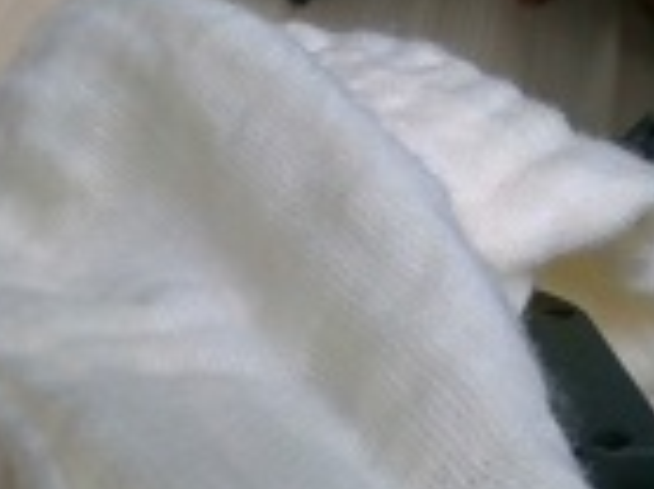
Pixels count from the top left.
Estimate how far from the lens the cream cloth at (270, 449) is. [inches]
The cream cloth at (270, 449) sits about 3.0 inches away.

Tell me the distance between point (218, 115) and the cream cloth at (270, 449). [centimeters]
The distance is about 3.1 centimeters.

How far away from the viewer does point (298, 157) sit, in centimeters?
Its depth is about 8.7 centimeters.

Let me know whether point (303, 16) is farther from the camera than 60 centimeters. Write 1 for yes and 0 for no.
0

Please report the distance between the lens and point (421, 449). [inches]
Close to 3.0 inches.

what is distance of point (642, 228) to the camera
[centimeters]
11.3 centimeters, roughly.

